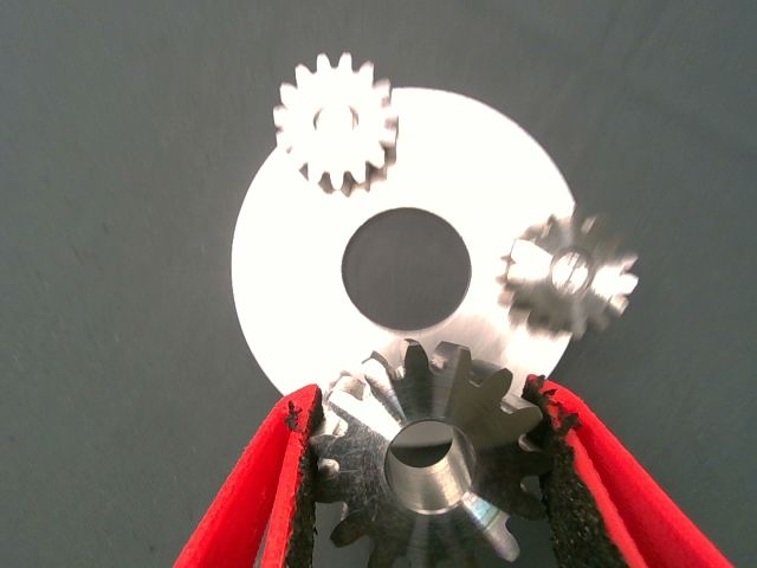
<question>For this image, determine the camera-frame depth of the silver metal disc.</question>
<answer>18.1 centimetres.</answer>
